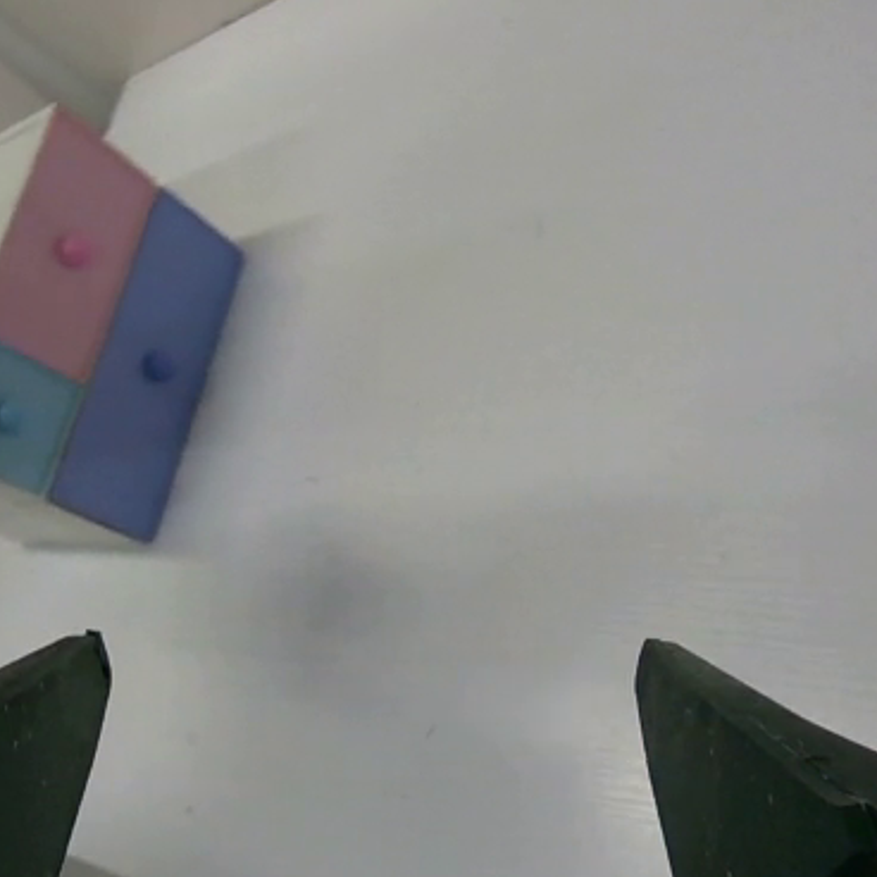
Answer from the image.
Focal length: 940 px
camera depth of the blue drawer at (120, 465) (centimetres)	59
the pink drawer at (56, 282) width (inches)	3
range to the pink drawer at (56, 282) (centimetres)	55
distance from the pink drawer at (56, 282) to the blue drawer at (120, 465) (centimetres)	12
